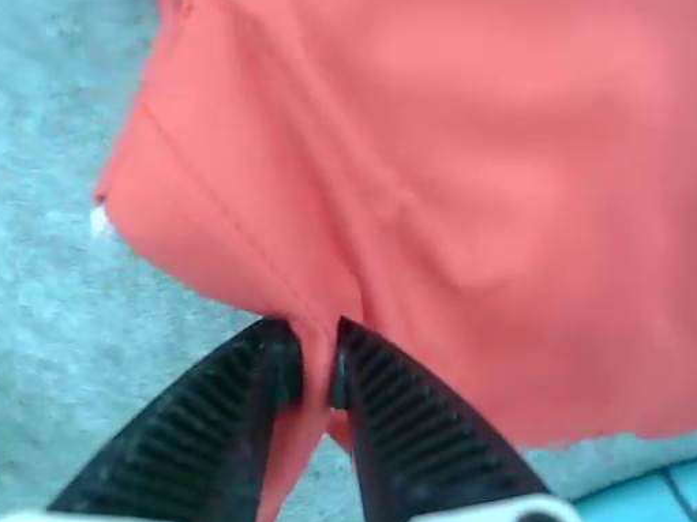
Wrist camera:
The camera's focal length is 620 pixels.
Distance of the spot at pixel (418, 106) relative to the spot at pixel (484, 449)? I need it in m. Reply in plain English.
A string stretched from the spot at pixel (484, 449) to the spot at pixel (418, 106) would measure 0.087 meters.

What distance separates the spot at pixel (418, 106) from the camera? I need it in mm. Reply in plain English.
Measured from the camera, the spot at pixel (418, 106) is 150 millimeters away.

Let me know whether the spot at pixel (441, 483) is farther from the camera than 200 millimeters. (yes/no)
No

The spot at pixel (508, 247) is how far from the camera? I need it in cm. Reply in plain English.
The estimated depth of the spot at pixel (508, 247) from the camera is 16.5 centimeters.

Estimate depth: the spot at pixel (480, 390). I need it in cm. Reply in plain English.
The spot at pixel (480, 390) lies at roughly 18.1 centimeters from the camera.

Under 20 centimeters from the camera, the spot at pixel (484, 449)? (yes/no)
Yes

